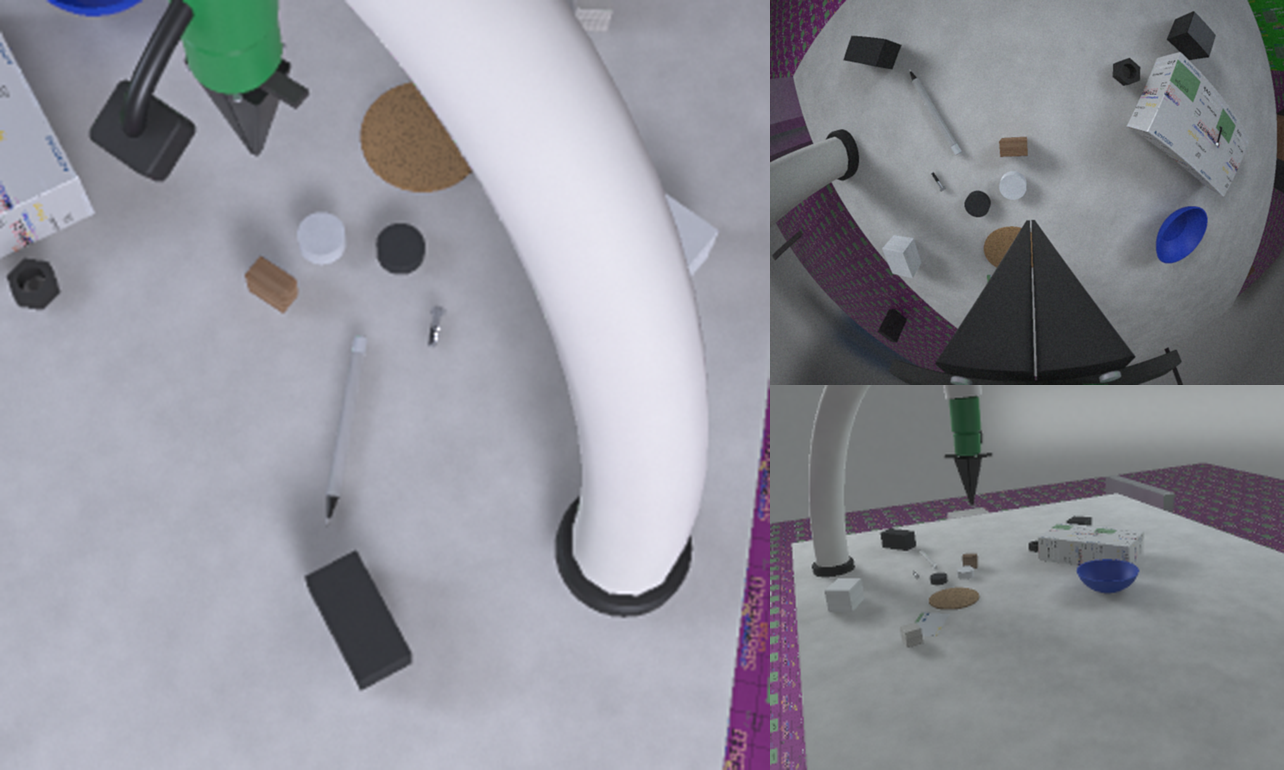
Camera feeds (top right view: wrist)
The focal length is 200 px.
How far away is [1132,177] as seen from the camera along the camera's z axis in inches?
10.70

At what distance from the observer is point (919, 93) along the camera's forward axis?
21.7cm

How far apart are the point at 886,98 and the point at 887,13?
142 millimetres

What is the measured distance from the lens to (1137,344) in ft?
1.735

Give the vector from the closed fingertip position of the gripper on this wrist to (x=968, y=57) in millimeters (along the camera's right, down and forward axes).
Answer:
(-75, -189, 75)

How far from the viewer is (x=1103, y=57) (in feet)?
0.678

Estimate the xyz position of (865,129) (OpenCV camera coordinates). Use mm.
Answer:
(-254, -101, 240)

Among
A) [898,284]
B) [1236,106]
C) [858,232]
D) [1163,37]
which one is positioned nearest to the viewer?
[1163,37]

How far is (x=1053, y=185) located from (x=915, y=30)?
29.9cm

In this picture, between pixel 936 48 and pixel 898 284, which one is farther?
pixel 898 284

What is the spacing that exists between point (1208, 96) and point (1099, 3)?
188 mm

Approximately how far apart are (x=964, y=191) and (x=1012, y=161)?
3.24 inches

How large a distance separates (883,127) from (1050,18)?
0.904 ft

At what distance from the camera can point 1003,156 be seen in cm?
23.3

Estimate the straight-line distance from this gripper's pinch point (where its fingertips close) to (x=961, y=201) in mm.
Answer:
183

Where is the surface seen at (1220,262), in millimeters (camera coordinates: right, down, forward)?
(545, 195, 364)

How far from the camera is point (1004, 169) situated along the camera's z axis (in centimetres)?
26.9

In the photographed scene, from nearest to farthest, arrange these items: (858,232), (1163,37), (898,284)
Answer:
(1163,37) → (858,232) → (898,284)

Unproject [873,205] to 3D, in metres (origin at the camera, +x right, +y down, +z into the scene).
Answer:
(-0.275, 0.024, 0.295)

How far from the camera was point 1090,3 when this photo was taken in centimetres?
17.4

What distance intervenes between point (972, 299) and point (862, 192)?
1.019 ft

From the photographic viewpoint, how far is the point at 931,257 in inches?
13.28

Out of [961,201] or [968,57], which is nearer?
[968,57]

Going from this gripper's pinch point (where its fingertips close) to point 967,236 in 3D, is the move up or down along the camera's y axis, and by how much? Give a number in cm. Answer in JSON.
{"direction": "down", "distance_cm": 5.0}

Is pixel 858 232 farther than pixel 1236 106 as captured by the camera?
Yes

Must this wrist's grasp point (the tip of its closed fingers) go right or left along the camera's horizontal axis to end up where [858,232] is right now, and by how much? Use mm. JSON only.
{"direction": "left", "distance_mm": 1610}

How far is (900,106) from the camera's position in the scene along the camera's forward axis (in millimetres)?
231
